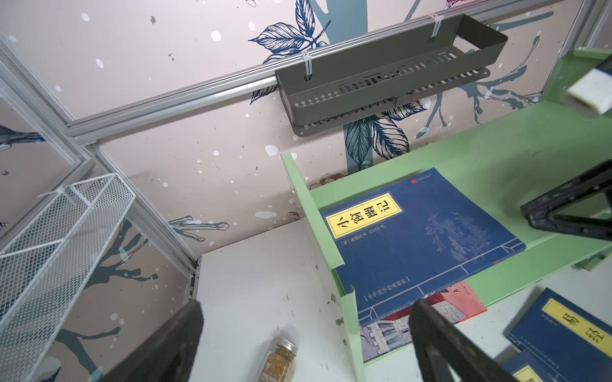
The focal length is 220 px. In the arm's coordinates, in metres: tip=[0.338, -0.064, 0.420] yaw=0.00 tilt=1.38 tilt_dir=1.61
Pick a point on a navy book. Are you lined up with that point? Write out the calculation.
Navy book: at (413, 235)
Going straight down, the gripper lands: below the image
Gap right in the image ≈ 0.106 m
Gap up in the image ≈ 0.119 m
Image right, in the arm's axes = (cos(yaw), sin(yaw)) = (cos(0.00), sin(0.00)) = (1.000, 0.000)
Image up, in the arm's axes = (-sin(yaw), cos(yaw)) = (0.000, 1.000)
Move = gap right × image right + gap up × image up = 0.106 × (1.000, 0.000) + 0.119 × (0.000, 1.000) = (0.106, 0.119) m
Target = tip + move = (0.338, -0.064) + (0.106, 0.119) = (0.444, 0.055) m
Distance to move = √(0.106² + 0.119²) = 0.159 m
Lined up (within 0.02 m)? 0.159 ≥ 0.02, so no
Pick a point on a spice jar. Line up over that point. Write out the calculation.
Spice jar: at (277, 370)
Going straight down, the gripper lands: below the image
Gap right in the image ≈ -0.120 m
Gap up in the image ≈ 0.069 m
Image right, in the arm's axes = (cos(yaw), sin(yaw)) = (cos(0.00), sin(0.00)) = (1.000, 0.000)
Image up, in the arm's axes = (-sin(yaw), cos(yaw)) = (0.000, 1.000)
Move = gap right × image right + gap up × image up = -0.120 × (1.000, 0.000) + 0.069 × (0.000, 1.000) = (-0.120, 0.069) m
Target = tip + move = (0.338, -0.064) + (-0.120, 0.069) = (0.218, 0.005) m
Distance to move = √((-0.120)² + 0.069²) = 0.138 m
Already lined up (within 0.02 m)? 0.138 ≥ 0.02, so no
